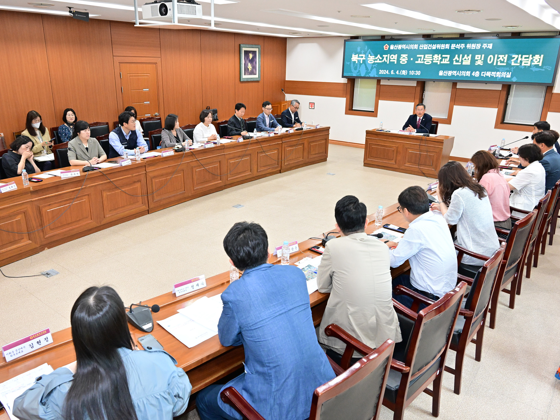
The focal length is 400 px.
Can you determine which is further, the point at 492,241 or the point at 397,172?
the point at 397,172

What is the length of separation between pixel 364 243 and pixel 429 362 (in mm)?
704

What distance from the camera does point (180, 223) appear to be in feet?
17.0

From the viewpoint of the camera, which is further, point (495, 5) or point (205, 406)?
point (495, 5)

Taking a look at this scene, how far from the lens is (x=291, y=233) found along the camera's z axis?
16.1 feet

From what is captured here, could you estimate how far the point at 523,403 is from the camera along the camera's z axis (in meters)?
2.50

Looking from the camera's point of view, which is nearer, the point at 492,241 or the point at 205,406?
the point at 205,406

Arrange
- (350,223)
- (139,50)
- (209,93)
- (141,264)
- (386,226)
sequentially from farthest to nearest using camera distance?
(209,93) > (139,50) > (141,264) > (386,226) > (350,223)

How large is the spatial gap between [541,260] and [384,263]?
3409 millimetres

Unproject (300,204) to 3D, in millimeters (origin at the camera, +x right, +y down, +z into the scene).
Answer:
(308, -81, 6027)

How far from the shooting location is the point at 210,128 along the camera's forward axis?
6.80 m

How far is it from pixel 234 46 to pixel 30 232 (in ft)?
23.8

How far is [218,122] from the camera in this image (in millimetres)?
8941

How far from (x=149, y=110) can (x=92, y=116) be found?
4.11ft

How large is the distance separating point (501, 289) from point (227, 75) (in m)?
8.28

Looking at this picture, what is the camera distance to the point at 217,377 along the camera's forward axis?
193cm

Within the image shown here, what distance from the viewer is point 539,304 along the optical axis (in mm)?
3627

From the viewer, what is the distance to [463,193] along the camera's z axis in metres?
3.08

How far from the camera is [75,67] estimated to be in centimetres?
689

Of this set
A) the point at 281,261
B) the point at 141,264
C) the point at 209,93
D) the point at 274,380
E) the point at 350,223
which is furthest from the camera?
the point at 209,93

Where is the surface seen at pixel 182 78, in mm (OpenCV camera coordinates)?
(-2161, -2921, 8802)

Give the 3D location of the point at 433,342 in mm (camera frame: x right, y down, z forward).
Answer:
(773, 665, 2028)

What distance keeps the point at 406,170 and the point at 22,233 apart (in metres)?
6.55
